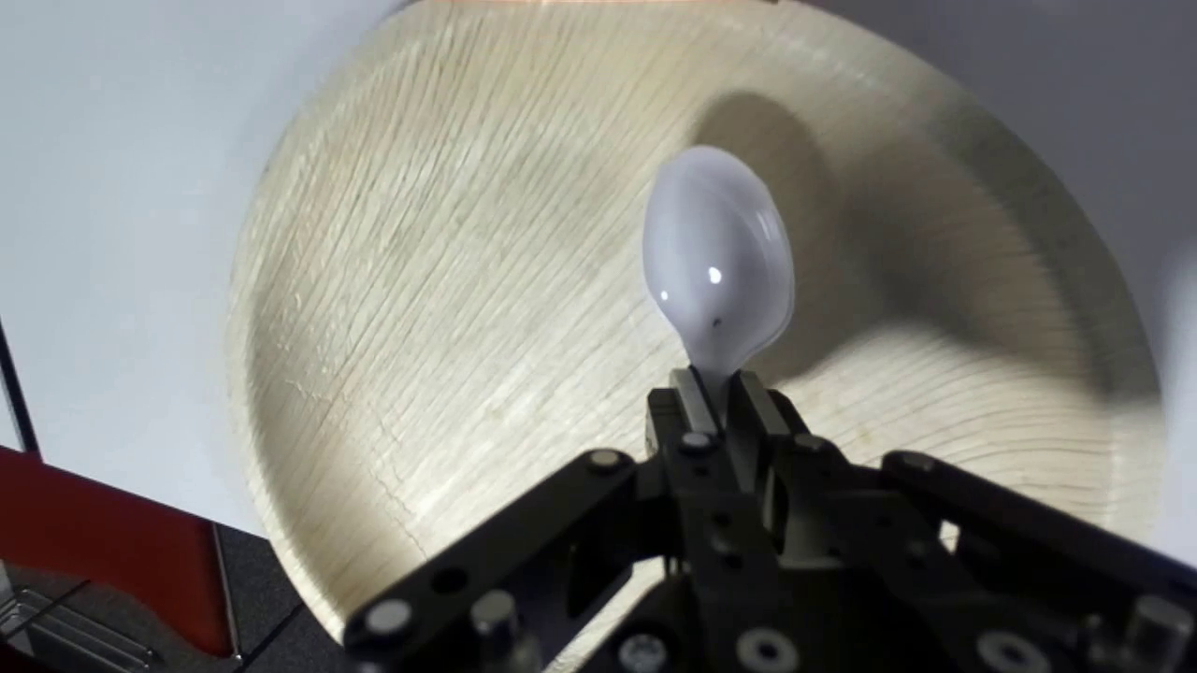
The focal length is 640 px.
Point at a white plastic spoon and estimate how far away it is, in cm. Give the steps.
Pixel: (718, 247)
Edges: (663, 165), (770, 344)
Size in the image = sqrt((770 - 663)^2 + (344 - 165)^2) = 209 px
Actual size ≈ 5.3 cm
Distance = focal length * actual size / size in the image = 640 * 5.3 / 209 = 16.2 cm
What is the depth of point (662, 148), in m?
0.163
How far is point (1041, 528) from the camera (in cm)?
10.1
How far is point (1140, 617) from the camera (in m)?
0.084
